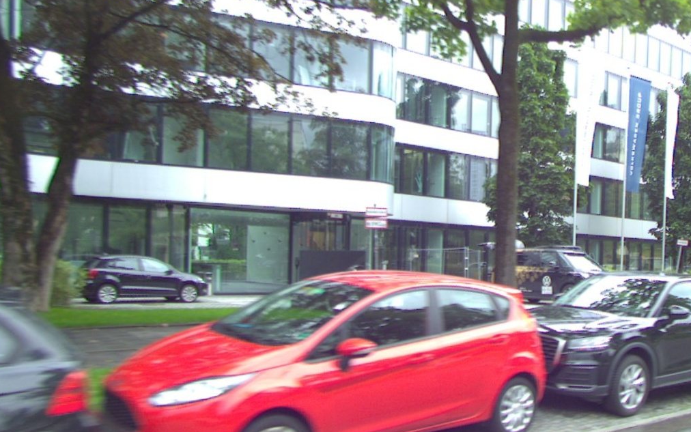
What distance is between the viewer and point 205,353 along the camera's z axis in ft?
15.9

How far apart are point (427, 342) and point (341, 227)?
27210 millimetres

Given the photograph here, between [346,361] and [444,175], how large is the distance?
2867 cm

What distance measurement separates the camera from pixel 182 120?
57.9ft

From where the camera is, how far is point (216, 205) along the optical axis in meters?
26.4

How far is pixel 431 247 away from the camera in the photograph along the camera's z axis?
2719 centimetres

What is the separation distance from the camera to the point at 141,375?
186 inches

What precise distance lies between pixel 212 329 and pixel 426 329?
170 centimetres

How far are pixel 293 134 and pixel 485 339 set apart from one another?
820 inches

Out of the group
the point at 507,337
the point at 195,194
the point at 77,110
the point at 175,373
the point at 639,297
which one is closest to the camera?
the point at 175,373

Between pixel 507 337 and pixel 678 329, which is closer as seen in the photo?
pixel 507 337

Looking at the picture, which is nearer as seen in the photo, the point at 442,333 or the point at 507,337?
the point at 442,333

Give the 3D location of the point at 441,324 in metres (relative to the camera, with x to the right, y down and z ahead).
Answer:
(0.80, 0.87, 5.55)

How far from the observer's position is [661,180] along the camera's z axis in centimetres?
3666

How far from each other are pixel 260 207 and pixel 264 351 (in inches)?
899

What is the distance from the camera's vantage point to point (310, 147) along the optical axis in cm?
3126

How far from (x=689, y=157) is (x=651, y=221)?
6989 millimetres

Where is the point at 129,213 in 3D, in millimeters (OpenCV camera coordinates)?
(-8315, -48, 27868)

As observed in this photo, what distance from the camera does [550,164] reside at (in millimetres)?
28048

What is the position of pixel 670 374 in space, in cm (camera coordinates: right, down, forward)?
(366, 171, 716)

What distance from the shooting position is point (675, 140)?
3700 centimetres

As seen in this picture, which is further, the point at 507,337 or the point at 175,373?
the point at 507,337

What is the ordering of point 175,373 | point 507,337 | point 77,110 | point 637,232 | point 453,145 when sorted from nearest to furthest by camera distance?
point 175,373
point 507,337
point 77,110
point 453,145
point 637,232
